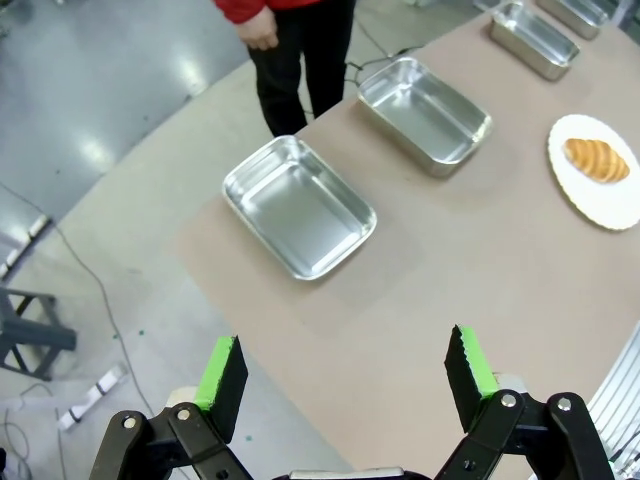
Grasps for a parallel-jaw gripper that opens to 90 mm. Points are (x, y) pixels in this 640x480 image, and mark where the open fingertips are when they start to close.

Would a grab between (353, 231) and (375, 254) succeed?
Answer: Yes

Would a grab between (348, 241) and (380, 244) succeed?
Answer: No

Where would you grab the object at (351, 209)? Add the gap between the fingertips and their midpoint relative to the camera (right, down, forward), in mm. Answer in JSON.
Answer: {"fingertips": [[318, 191], [324, 152]], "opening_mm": 62, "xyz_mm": [2, -100, 486]}

